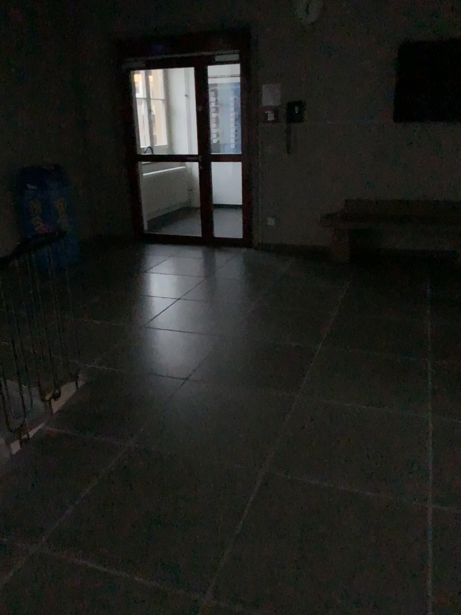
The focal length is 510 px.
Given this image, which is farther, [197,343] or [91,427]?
[197,343]

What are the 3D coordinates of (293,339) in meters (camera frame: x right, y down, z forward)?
(0.45, 0.27, 3.59)

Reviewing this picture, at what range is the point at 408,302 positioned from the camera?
4.16 m

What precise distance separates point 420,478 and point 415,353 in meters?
1.25

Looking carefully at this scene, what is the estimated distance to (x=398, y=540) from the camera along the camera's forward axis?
186 centimetres

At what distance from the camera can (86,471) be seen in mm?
2291

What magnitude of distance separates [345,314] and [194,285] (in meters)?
1.50

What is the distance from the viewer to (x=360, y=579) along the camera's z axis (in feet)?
5.59

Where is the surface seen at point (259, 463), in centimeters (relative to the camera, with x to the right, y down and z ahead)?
(13, 73, 230)

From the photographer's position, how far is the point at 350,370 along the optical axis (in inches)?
123

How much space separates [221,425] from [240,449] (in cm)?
23

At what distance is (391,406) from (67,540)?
1711mm

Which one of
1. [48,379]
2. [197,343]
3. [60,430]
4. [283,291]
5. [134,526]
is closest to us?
[134,526]

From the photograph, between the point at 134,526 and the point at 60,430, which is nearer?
the point at 134,526

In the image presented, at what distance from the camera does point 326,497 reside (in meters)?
2.08

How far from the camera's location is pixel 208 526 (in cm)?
195

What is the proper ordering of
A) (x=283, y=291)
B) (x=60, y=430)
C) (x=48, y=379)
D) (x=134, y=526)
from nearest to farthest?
(x=134, y=526)
(x=60, y=430)
(x=48, y=379)
(x=283, y=291)

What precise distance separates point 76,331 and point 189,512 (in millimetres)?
2136

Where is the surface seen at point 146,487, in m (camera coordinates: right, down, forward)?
(-0.35, 0.80, 2.17)

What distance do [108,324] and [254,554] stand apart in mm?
2491

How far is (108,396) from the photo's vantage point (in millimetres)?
2922

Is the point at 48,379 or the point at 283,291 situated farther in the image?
the point at 283,291

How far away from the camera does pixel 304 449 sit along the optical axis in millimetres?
2387
